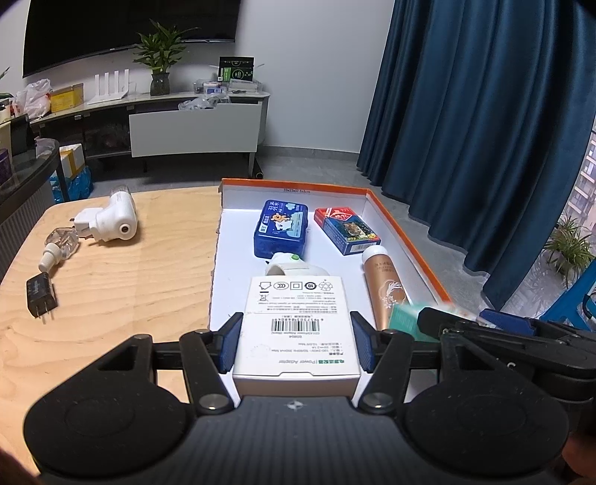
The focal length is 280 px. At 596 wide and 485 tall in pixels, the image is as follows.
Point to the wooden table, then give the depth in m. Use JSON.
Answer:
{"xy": [112, 284], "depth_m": 0.255}

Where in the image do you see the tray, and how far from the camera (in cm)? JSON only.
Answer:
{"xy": [406, 239], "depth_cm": 32.4}

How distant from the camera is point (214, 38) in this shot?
110.6cm

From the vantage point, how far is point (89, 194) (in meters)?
1.091

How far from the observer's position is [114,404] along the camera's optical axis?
4.9 cm

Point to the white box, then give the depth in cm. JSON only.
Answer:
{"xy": [298, 325], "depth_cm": 13.7}

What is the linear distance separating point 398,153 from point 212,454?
1548 millimetres

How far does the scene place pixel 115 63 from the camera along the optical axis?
1.027 m

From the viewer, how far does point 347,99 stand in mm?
1564

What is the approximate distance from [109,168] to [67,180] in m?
0.505

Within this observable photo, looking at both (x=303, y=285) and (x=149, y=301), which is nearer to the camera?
(x=303, y=285)

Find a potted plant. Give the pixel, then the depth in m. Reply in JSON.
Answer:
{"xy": [161, 56], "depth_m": 0.960}

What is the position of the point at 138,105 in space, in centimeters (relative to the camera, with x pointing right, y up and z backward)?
(-75.5, 71.1, -100.8)

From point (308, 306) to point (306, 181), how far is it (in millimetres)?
1423

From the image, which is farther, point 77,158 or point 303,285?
point 77,158

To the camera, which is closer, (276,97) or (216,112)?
(216,112)

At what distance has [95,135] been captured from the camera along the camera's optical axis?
1.041m

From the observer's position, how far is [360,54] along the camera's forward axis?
1.354m

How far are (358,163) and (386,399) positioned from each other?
184.7 centimetres

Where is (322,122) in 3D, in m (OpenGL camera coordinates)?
(0.161, 0.868, -1.655)

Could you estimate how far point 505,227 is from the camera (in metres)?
0.860
